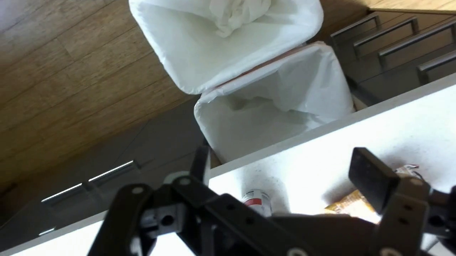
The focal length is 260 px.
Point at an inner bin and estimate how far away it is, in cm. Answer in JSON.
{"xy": [317, 76], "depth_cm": 63.8}
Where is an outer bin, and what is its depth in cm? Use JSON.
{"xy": [192, 46], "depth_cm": 78.1}
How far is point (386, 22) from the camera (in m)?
0.877
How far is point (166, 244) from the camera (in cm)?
59.6
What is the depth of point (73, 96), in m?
1.428
